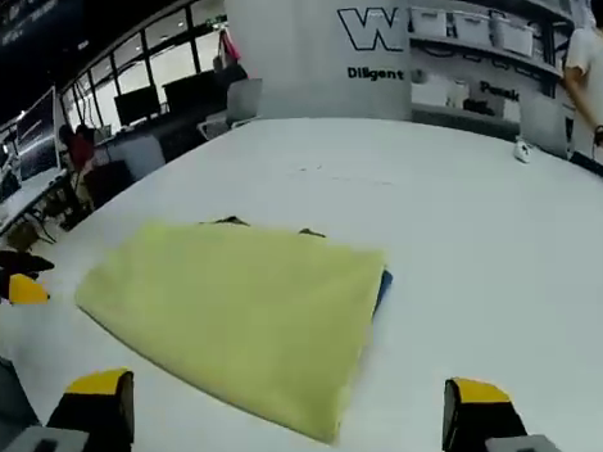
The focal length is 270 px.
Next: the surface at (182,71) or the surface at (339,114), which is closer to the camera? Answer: The surface at (339,114).
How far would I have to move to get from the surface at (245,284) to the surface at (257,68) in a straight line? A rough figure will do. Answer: 104 inches.
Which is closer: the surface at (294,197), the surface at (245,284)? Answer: The surface at (245,284).
